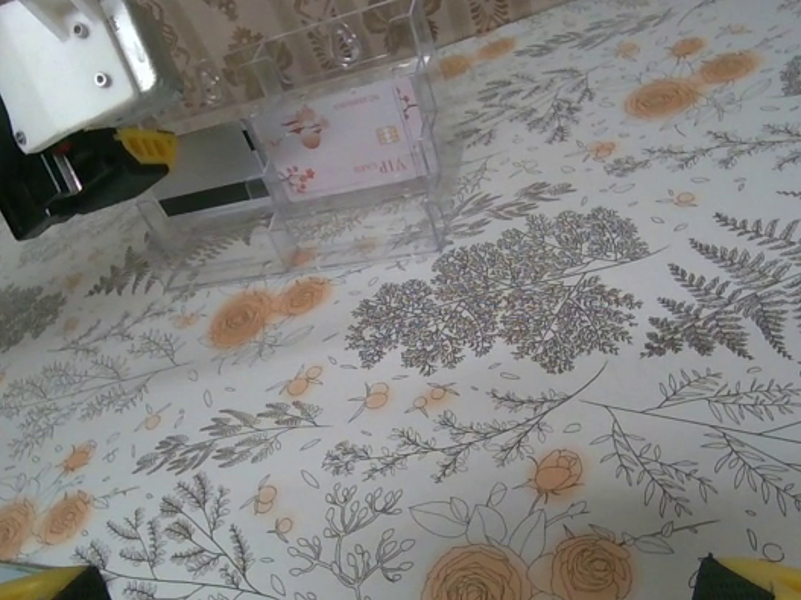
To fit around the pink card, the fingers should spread 5.4 centimetres.
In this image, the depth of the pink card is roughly 33.1 centimetres.
